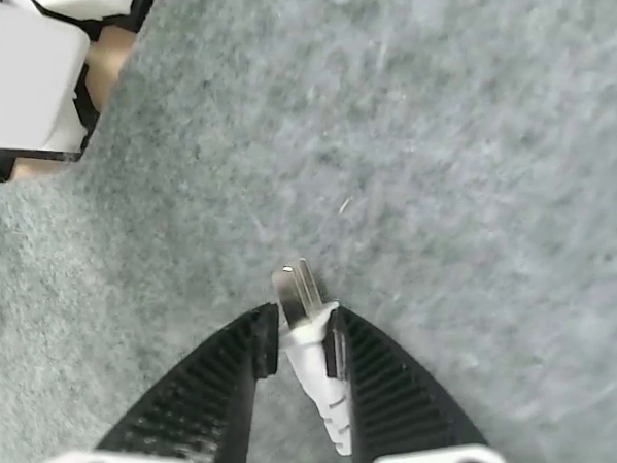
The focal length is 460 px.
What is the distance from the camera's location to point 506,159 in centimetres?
10.9

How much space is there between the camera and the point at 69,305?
0.632 feet

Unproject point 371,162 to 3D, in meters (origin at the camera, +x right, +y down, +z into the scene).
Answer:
(0.017, -0.019, 0.124)

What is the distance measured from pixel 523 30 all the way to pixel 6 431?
10.74 inches

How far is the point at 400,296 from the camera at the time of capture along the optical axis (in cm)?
12.5

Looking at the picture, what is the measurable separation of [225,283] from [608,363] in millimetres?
108

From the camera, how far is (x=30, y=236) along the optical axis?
7.83 inches

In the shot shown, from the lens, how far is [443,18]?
0.365 feet

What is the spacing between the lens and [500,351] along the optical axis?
0.376ft

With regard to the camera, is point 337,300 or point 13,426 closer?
point 337,300

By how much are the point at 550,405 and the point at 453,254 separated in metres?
0.043

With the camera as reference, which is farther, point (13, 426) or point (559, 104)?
point (13, 426)

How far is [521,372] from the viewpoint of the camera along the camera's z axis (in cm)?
11.3

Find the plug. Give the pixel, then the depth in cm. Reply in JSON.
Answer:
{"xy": [316, 368], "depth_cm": 12.4}

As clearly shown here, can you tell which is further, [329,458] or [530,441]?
[329,458]

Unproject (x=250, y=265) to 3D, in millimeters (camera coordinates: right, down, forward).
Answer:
(-18, 11, 147)

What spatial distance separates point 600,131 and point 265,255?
3.68 inches

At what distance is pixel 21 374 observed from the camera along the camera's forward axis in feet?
0.711
